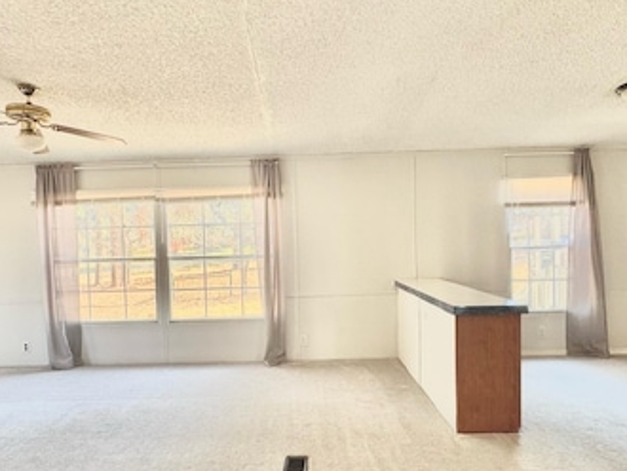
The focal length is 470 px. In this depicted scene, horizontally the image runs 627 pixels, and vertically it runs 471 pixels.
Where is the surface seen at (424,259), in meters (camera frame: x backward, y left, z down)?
(-5.45, -1.24, 0.29)

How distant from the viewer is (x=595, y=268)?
5349 millimetres

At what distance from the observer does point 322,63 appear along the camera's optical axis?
9.37 feet

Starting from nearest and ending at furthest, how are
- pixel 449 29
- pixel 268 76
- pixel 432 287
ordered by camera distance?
1. pixel 449 29
2. pixel 268 76
3. pixel 432 287

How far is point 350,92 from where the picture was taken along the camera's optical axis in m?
3.39

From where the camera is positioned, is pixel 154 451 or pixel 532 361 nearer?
pixel 154 451

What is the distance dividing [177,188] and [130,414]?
2.67m

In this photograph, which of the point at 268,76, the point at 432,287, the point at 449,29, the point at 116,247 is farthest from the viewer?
the point at 116,247

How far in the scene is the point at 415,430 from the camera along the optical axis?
10.5ft

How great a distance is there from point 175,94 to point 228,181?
217 centimetres

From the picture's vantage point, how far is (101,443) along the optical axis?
2942 millimetres

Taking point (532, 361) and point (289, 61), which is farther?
point (532, 361)

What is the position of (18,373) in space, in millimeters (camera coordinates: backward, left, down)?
(-4854, 3294, 1531)

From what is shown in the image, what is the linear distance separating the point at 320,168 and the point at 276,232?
899 millimetres

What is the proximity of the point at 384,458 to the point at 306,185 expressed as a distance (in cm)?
330

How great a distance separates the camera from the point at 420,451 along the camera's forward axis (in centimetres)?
286

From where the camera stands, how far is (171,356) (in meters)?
5.26

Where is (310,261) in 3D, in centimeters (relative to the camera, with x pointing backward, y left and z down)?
(-539, 6, 31)

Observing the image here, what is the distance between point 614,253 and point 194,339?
15.9ft

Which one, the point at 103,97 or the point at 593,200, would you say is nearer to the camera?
the point at 103,97

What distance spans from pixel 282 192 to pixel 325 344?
71.7 inches

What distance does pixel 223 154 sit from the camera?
5.17 metres

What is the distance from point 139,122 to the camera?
3.81 metres
